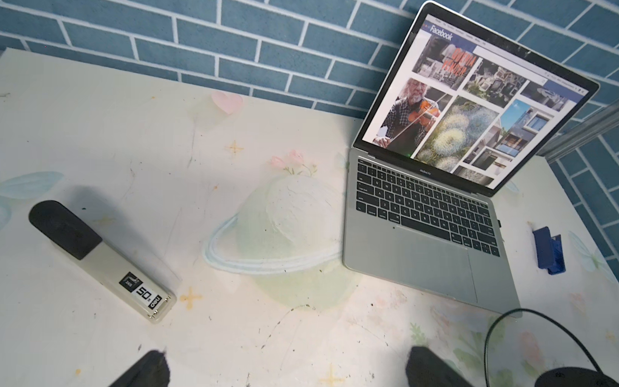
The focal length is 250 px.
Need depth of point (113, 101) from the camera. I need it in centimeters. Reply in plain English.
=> About 36.5 cm.
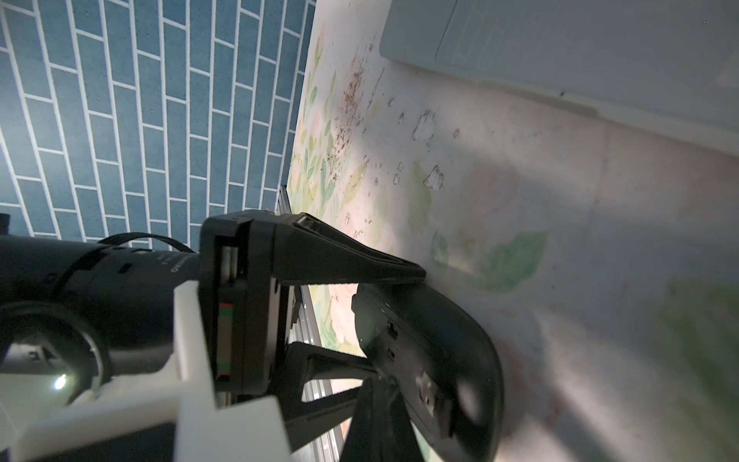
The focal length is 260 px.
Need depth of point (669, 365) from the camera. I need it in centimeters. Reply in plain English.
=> About 6.6 cm.
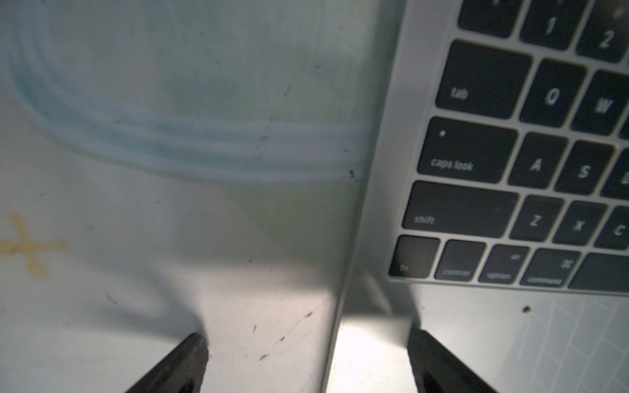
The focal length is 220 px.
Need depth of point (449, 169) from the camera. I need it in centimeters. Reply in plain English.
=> About 7.4 cm.
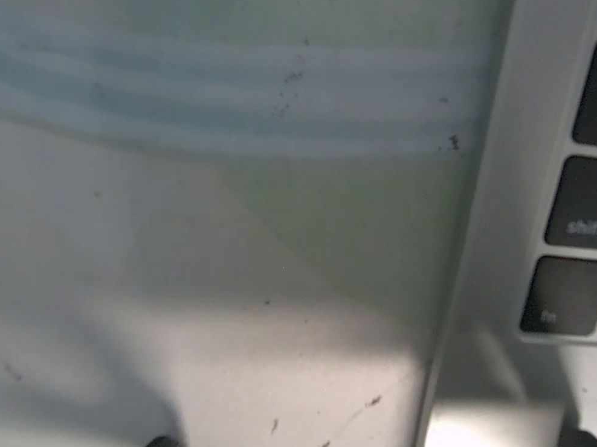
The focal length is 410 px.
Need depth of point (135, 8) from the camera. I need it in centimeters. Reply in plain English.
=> About 7.4 cm.
